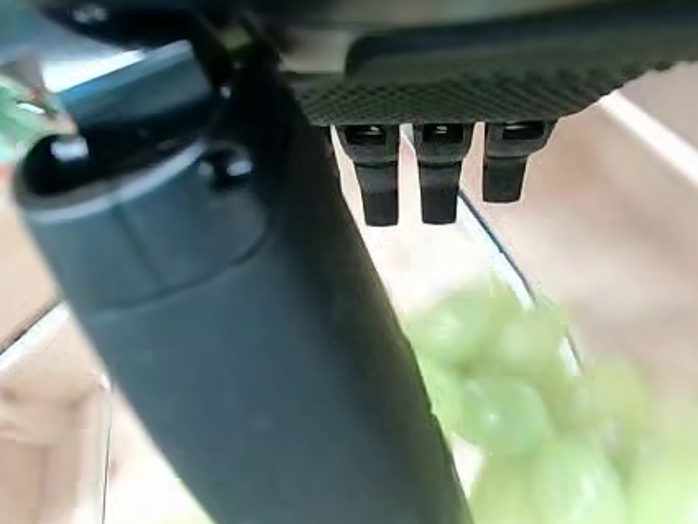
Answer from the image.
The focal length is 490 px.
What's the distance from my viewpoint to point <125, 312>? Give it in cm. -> 5.5
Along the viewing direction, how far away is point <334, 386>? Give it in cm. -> 6.4
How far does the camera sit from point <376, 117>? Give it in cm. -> 7.9
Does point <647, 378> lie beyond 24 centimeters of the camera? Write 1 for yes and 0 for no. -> 0
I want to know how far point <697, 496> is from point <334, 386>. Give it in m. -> 0.134
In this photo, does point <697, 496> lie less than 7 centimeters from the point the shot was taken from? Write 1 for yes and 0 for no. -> 0
